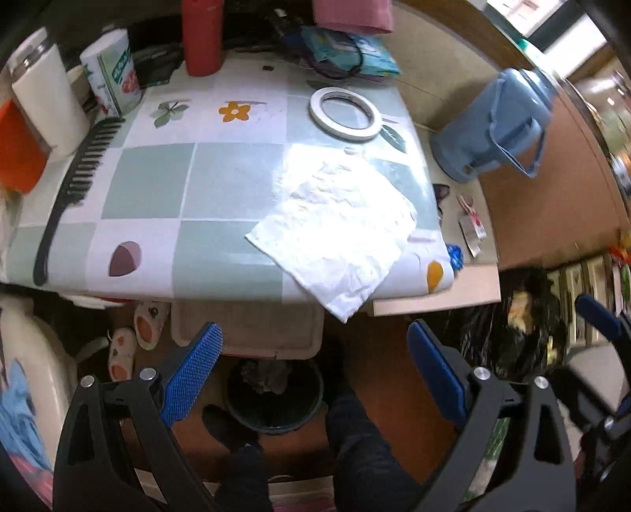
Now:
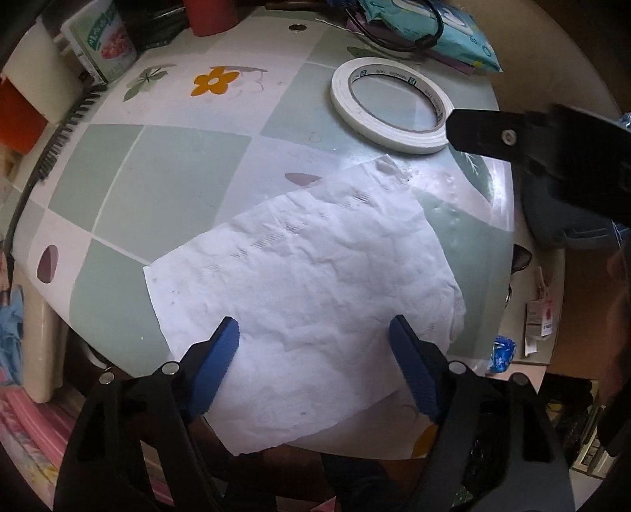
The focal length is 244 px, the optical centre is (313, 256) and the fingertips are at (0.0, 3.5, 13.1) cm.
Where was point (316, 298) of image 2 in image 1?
[347, 218]
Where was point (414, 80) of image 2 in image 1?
[351, 97]
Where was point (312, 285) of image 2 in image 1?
[343, 213]
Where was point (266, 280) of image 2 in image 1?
[321, 217]
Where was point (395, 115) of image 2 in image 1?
[348, 121]
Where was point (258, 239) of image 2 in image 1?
[308, 199]
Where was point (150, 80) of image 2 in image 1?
[174, 111]
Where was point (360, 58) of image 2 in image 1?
[321, 89]
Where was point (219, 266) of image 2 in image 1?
[295, 217]
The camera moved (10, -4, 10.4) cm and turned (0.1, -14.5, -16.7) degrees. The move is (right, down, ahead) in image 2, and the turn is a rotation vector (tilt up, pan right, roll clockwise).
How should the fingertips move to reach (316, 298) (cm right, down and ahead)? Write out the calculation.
In image 1: (347, 218)
Lens distortion: small
With the camera's turn undone = (347, 218) rotated by (-0.1, 14.5, 16.7) degrees = (423, 237)
Disparity in x = 423 - 316 = 107 px
Pixels from centre = 423 - 313 = 110 px
Depth = (focal length * move right - pixels from centre * move ahead) / disparity = (244 * 10 - 110 * 10.4) / 107 = (2440 - 1144) / 107 = 1296 / 107 = 12.1 cm
Right of the camera = (x - centre x) * depth / focal length = (316 - 313) * 12.1 / 244 = 0.1 cm
Down from the camera = (y - centre y) * depth / focal length = (298 - 256) * 12.1 / 244 = 2.1 cm
From the fingertips = (right, down, depth) - fingertips = (0.1, 2.1, 12.1) - (0.0, 3.5, 13.1) = (0.1, -1.4, -1.0) cm
Between the fingers? maybe
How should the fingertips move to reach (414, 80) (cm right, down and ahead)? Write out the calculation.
In image 1: (351, 97)
Lens distortion: large, but it mostly cancels out here
With the camera's turn undone = (351, 97) rotated by (-0.1, 14.5, 16.7) degrees = (468, 110)
Disparity in x = 468 - 414 = 54 px
Pixels from centre = 468 - 313 = 155 px
Depth = (focal length * move right - pixels from centre * move ahead) / disparity = (244 * 10 - 155 * 10.4) / 54 = (2440 - 1612) / 54 = 828 / 54 = 15.3 cm
Right of the camera ≈ 8.5 cm
Down from the camera ≈ -15.0 cm
From the fingertips = (right, down, depth) - fingertips = (8.5, -15.0, 15.3) - (0.0, 3.5, 13.1) = (8.5, -18.5, 2.2) cm
Between the fingers? no
